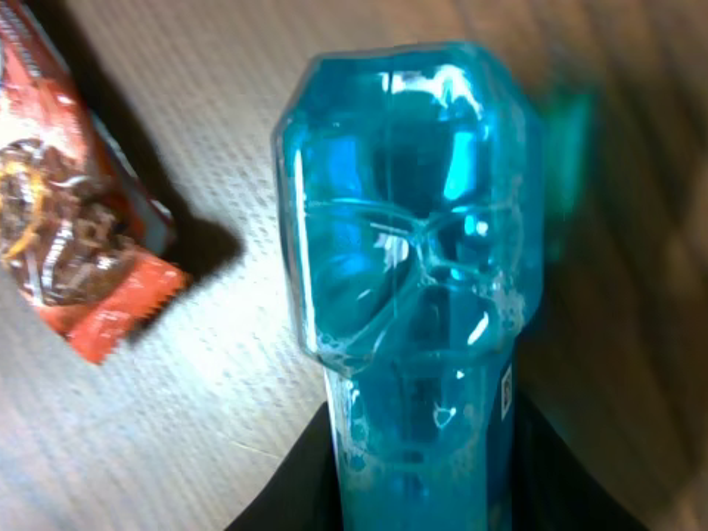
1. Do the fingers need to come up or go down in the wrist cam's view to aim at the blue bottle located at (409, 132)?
Up
